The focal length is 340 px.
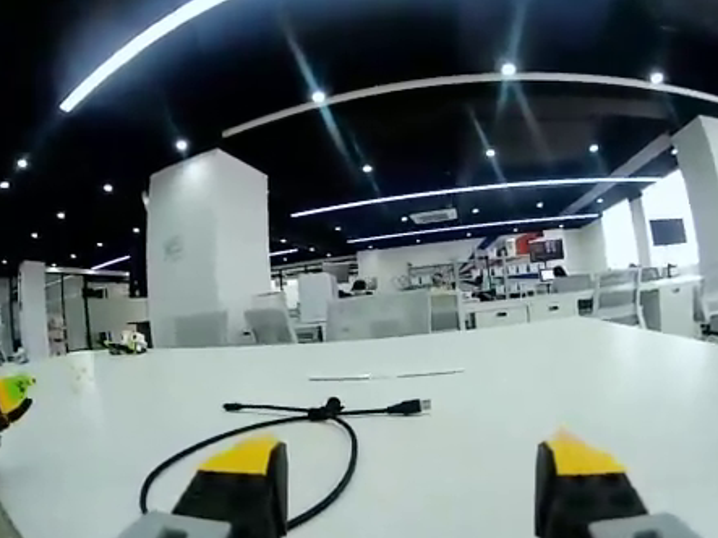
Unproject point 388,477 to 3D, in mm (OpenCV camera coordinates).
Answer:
(18, 163, 232)

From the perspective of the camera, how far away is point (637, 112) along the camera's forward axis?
2745 millimetres

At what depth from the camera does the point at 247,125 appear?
3.015 m

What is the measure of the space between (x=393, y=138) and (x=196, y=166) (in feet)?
7.521

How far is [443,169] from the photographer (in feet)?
15.613

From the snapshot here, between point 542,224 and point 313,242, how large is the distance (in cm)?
389.5

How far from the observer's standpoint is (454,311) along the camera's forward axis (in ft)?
7.624

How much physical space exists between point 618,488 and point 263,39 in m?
2.982

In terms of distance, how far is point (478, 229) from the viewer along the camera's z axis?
5234mm

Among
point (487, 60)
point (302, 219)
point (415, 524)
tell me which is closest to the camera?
point (415, 524)

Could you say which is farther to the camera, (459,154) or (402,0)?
(459,154)

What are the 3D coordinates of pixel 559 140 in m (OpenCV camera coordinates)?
(2.631, -1.784, 3.769)

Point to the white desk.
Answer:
(696, 435)

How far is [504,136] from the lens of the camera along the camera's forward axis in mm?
3818

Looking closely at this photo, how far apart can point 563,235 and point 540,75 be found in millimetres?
3553

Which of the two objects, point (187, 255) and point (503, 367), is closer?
point (503, 367)

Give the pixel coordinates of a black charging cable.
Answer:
(320, 426)

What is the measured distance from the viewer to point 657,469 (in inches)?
5.18

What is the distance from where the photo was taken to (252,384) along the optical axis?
2.042ft
